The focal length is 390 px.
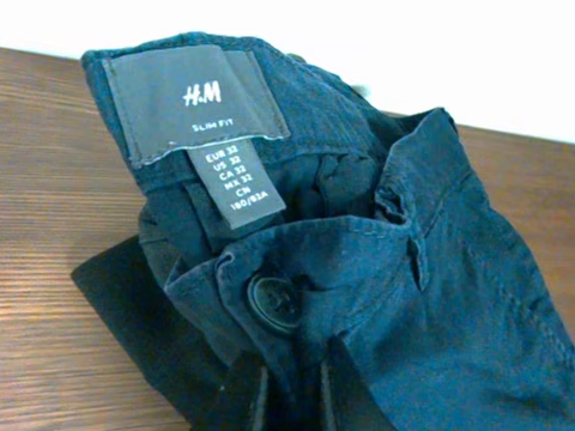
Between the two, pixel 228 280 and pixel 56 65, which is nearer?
pixel 228 280

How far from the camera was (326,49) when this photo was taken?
24.6 cm

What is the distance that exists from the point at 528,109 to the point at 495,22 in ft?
0.42

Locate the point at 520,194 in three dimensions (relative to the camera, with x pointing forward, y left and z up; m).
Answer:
(0.335, -0.203, 0.018)

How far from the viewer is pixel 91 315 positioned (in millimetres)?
188

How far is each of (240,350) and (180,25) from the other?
19.5 centimetres

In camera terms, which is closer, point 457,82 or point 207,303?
point 207,303

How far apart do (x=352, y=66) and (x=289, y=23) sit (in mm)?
59

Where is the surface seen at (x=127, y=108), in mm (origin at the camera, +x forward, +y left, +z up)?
(101, 42, 28)

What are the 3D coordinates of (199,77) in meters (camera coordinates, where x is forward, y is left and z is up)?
(0.108, 0.024, 0.038)

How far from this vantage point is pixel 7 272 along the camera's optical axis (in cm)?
18.2

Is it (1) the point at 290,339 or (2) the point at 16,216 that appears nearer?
(1) the point at 290,339

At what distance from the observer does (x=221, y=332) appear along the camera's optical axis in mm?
92

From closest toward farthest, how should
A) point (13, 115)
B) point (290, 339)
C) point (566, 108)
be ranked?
point (290, 339), point (13, 115), point (566, 108)

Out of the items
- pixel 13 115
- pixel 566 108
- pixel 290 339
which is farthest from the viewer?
pixel 566 108

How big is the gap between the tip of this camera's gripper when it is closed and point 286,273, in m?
0.02

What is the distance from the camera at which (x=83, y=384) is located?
0.582ft

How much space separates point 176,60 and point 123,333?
0.13m

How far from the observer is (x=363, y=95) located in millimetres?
295

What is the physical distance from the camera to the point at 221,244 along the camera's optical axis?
98 millimetres

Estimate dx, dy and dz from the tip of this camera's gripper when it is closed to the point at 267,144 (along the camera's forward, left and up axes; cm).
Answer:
(1.6, 0.6, 5.5)

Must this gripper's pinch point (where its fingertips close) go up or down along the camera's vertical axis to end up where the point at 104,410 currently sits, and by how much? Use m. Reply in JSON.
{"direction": "down", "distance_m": 0.054}

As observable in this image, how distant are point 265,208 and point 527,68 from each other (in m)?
0.27

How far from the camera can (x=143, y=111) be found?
10.2 centimetres

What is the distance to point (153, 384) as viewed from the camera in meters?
0.18

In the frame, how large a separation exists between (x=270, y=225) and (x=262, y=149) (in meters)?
0.02

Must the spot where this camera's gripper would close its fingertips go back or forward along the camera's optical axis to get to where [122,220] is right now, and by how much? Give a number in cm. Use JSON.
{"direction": "forward", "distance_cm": 11.4}
